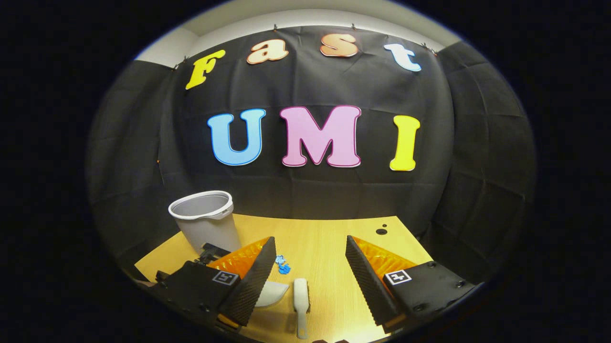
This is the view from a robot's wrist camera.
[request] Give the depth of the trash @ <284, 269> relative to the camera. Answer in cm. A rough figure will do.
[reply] ~38 centimeters.
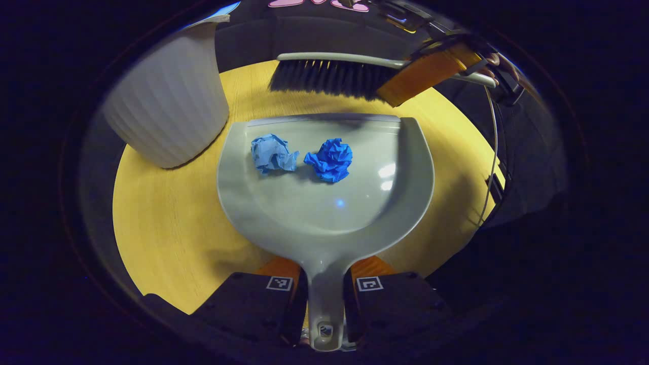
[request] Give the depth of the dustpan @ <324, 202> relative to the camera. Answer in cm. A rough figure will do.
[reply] ~15 centimeters.
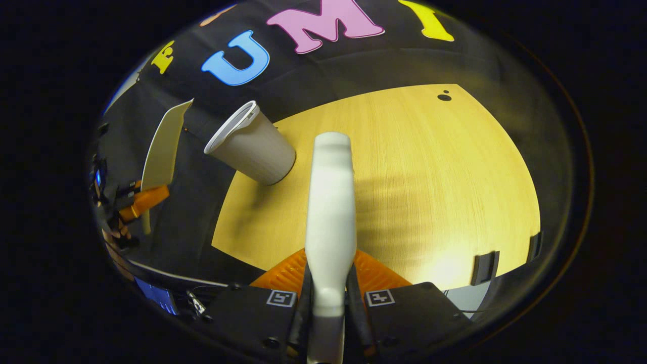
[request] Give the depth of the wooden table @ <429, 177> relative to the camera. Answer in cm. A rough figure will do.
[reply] ~30 centimeters.
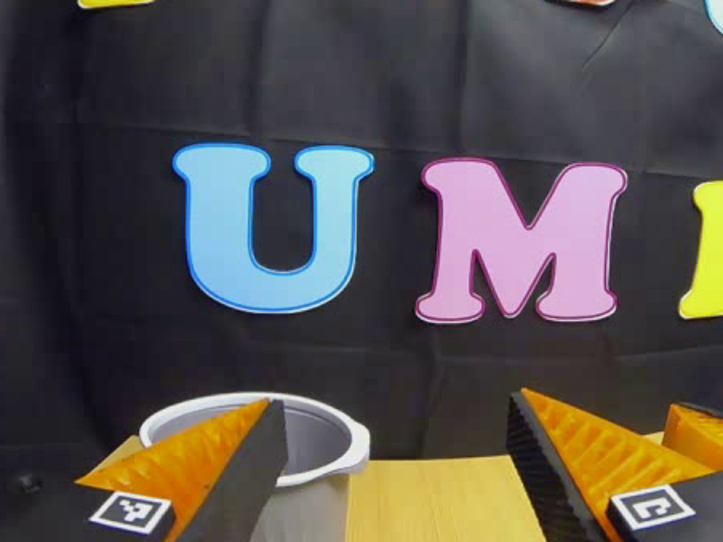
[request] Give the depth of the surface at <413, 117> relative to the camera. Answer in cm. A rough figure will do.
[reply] ~58 centimeters.
